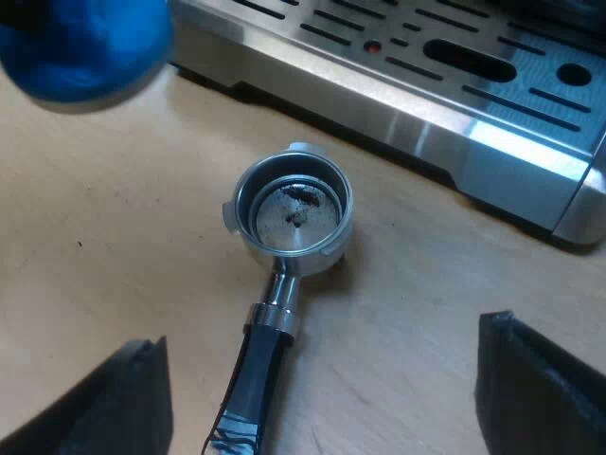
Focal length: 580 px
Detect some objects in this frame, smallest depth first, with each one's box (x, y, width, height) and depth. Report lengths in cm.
1. blue round object: [0, 0, 172, 102], 15.1 cm
2. metal portafilter: [203, 143, 151, 312], 30.2 cm
3. silver espresso machine: [173, 0, 433, 244], 32.1 cm

